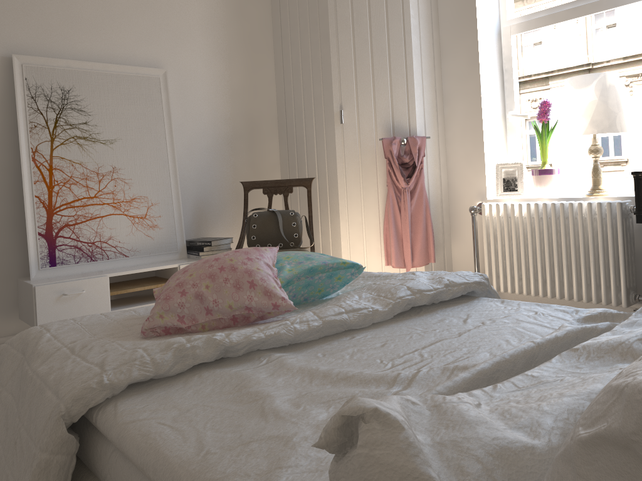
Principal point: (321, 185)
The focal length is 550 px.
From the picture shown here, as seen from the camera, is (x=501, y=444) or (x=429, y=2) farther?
(x=429, y=2)

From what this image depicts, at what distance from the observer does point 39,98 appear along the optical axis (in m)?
2.92

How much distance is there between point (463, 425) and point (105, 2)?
3.26m

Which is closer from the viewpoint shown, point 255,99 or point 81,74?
point 81,74

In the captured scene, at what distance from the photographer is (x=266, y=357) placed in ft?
3.72

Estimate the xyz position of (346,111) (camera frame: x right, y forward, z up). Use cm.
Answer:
(16, 351, 46)

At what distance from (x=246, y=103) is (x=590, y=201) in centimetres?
223

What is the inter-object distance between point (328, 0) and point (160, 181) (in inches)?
60.6

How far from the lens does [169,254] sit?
128 inches

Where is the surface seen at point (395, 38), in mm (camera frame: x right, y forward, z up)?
(472, 3486, 923)

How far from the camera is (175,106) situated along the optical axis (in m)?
3.47

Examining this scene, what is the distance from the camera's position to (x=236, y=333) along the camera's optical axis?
3.76ft

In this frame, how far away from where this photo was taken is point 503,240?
10.6 ft

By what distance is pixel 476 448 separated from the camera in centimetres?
54

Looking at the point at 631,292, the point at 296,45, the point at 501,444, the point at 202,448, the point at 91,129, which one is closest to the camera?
the point at 501,444

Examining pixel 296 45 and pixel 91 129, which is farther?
pixel 296 45

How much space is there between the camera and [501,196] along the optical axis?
3390 mm

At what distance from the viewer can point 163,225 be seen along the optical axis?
3255 mm

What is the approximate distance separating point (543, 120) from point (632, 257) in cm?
92

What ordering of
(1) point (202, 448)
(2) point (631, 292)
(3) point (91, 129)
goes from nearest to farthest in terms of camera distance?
(1) point (202, 448)
(2) point (631, 292)
(3) point (91, 129)

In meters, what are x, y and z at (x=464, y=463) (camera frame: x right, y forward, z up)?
(0.13, 0.52, -0.26)

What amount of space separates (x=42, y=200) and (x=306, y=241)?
166cm

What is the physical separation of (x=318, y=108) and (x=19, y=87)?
1.72m
